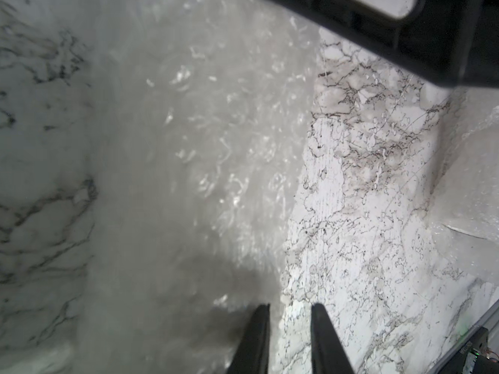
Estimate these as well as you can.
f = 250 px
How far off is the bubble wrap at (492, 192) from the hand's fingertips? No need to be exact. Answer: roughly 26 cm
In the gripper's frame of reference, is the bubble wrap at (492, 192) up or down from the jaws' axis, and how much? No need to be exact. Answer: down by 4 cm
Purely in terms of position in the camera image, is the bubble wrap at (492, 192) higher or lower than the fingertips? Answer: higher
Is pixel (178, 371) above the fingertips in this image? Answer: no
